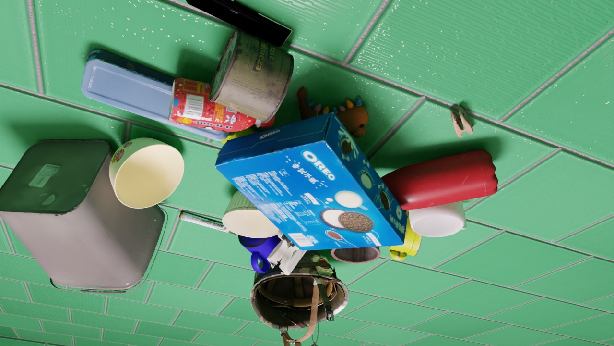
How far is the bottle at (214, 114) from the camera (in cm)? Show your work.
Endpoints: (172, 99), (274, 120)
Physical span ≈ 13.9 cm
Span in pixels = sqrt((274 - 172)^2 + (120 - 99)^2) = 104 px
Focal length ≈ 440 px
Depth = focal length * physical span / span in pixels = 440 * 13.9 / 104 = 58.8 cm
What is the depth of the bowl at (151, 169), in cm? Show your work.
Endpoints: (108, 172), (184, 172)
Physical span ≈ 12.3 cm
Span in pixels = 184 - 108 = 76 px
Depth = focal length * physical span / span in pixels = 440 * 12.3 / 76 = 71.2 cm
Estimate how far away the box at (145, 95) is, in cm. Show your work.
Endpoints: (80, 84), (228, 134)
Physical span ≈ 22.0 cm
Span in pixels = sqrt((228 - 80)^2 + (134 - 84)^2) = 156 px
Depth = focal length * physical span / span in pixels = 440 * 22.0 / 156 = 62.1 cm
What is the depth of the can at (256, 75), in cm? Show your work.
Endpoints: (266, 42), (239, 112)
Physical span ≈ 9.1 cm
Span in pixels = sqrt((266 - 239)^2 + (112 - 42)^2) = 75 px
Depth = focal length * physical span / span in pixels = 440 * 9.1 / 75 = 53.4 cm
